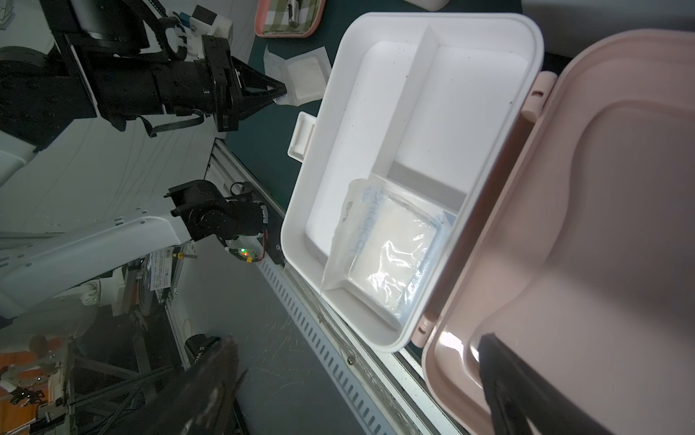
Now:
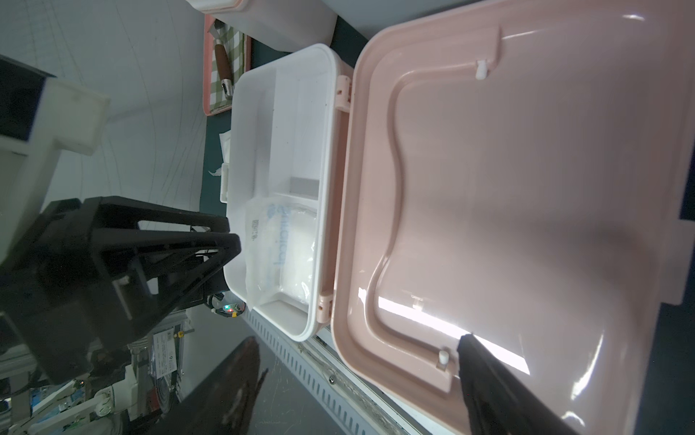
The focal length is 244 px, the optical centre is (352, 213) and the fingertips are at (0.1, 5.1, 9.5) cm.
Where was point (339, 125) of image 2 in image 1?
[512, 133]
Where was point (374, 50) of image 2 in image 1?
[602, 51]
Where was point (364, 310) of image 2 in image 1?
[463, 345]
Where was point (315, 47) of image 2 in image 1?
[513, 19]
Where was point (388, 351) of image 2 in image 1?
[480, 395]
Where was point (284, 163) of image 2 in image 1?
[391, 143]
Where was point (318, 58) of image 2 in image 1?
[512, 34]
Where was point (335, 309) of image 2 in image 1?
[433, 336]
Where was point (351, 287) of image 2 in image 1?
[456, 316]
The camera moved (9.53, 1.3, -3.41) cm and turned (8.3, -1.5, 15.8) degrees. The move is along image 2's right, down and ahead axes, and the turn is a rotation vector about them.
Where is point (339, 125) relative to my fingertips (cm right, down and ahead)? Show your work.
Same point in image 1: (512, 133)
Lens distortion: small
Corrected for the turn = (512, 133) rotated by (-8.3, 1.5, -15.8) degrees = (491, 130)
Disparity in x = 491 − 339 = 152 px
Pixels from centre = 491 − 352 = 139 px
Depth = (focal length × move right − pixels from centre × move ahead) / disparity = (244 × 9.53 − 139 × (-3.41)) / 152 = (2325.32 − (-473.99)) / 152 = 2799.31 / 152 = 18.4 cm
Right of the camera ≈ -1.0 cm
Down from the camera ≈ -6.2 cm
From the fingertips = (right, down, depth) − fingertips = (-1.0, -6.2, 18.4) − (0.1, 5.1, 9.5) = (-1.1, -11.3, 8.9) cm
Between the fingers? no
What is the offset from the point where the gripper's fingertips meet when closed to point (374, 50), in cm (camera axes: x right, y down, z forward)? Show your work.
Same point in image 1: (602, 51)
Lens distortion: small
Corrected for the turn = (602, 51) rotated by (-8.3, 1.5, -15.8) degrees = (545, 38)
Disparity in x = 545 − 374 = 171 px
Pixels from centre = 545 − 352 = 193 px
Depth = (focal length × move right − pixels from centre × move ahead) / disparity = (244 × 9.53 − 193 × (-3.41)) / 171 = (2325.32 − (-658.13)) / 171 = 2983.45 / 171 = 17.4 cm
Right of the camera ≈ 1.6 cm
Down from the camera ≈ -10.8 cm
From the fingertips = (right, down, depth) − fingertips = (1.6, -10.8, 17.4) − (0.1, 5.1, 9.5) = (1.5, -15.9, 7.9) cm
Between the fingers? no
